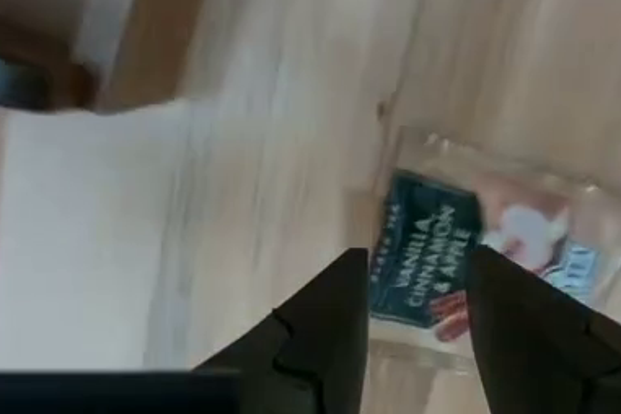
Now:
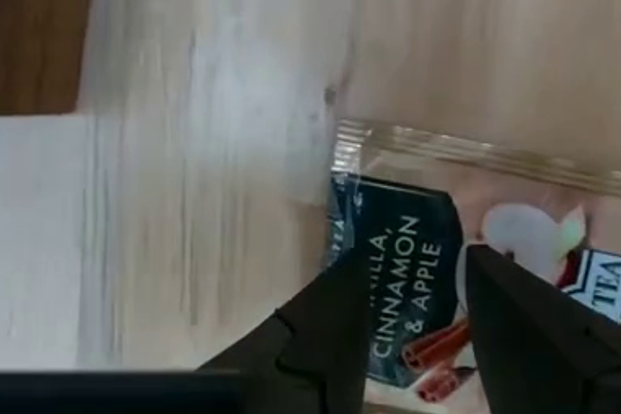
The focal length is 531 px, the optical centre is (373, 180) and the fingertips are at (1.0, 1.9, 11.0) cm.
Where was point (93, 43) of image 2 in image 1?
[198, 42]
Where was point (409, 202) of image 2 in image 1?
[448, 198]
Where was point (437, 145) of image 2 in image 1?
[471, 157]
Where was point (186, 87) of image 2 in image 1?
[271, 91]
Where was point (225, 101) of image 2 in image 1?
[300, 105]
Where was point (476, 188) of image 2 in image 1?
[496, 191]
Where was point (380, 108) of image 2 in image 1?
[420, 120]
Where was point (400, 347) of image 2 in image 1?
[429, 301]
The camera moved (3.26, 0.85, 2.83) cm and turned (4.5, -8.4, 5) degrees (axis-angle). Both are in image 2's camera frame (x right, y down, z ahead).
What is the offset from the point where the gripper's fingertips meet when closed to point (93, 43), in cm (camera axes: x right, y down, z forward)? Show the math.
In image 1: (198, 42)
Lens distortion: small
Corrected for the turn = (198, 42) rotated by (-4.5, 8.4, -5) degrees = (274, 102)
Shift in x = 274 - 93 = 181 px
Pixels from centre = 274 - 373 = -99 px
Depth = (focal length * move right - pixels from centre * move ahead) / shift = (531 * 3.26 - (-99) * 2.83) / 181 = (1731.06 - (-280.17)) / 181 = 2011.23 / 181 = 11.1 cm
Right of the camera = (x - centre x) * depth / focal length = (93 - 373) * 11.1 / 531 = -5.9 cm
Down from the camera = (y - centre y) * depth / focal length = (43 - 180) * 11.1 / 531 = -2.9 cm
Offset = (right, down, depth) - fingertips = (-5.9, -2.9, 11.1) - (1.0, 1.9, 11.0) = (-6.9, -4.8, 0.1) cm
Would the fingertips close on that exact spot? no
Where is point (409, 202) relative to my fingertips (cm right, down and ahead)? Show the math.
In image 1: (448, 198)
Lens distortion: small
Corrected for the turn = (448, 198) rotated by (-4.5, 8.4, -5) degrees = (533, 231)
Shift in x = 533 - 409 = 124 px
Pixels from centre = 533 - 373 = 160 px
Depth = (focal length * move right - pixels from centre * move ahead) / shift = (531 * 3.26 - 160 * 2.83) / 124 = (1731.06 - 452.8) / 124 = 1278.26 / 124 = 10.3 cm
Right of the camera = (x - centre x) * depth / focal length = (409 - 373) * 10.3 / 531 = 0.7 cm
Down from the camera = (y - centre y) * depth / focal length = (202 - 180) * 10.3 / 531 = 0.4 cm
Offset = (right, down, depth) - fingertips = (0.7, 0.4, 10.3) - (1.0, 1.9, 11.0) = (-0.3, -1.5, -0.7) cm
Would the fingertips close on that exact spot? maybe
